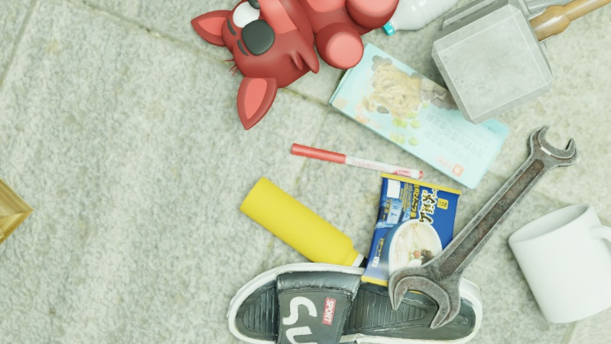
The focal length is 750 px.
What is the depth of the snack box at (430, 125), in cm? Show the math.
Edge pixels: (345, 72), (494, 161)
Real size ≈ 17.9 cm
Size in the image = sqrt((494 - 345)^2 + (161 - 72)^2) = 174 px
Depth = focal length * real size / size in the image = 750 * 17.9 / 174 = 77.2 cm
